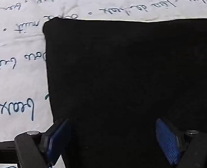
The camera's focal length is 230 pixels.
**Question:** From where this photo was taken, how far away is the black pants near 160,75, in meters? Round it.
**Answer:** 0.19 m

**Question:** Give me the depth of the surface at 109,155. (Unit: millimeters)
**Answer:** 154 mm

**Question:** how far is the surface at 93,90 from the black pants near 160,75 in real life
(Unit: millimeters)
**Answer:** 60 mm

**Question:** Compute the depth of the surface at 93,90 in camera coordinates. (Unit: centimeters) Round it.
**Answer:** 18 cm

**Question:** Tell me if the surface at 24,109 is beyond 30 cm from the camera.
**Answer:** no

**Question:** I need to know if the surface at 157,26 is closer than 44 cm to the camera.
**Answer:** yes

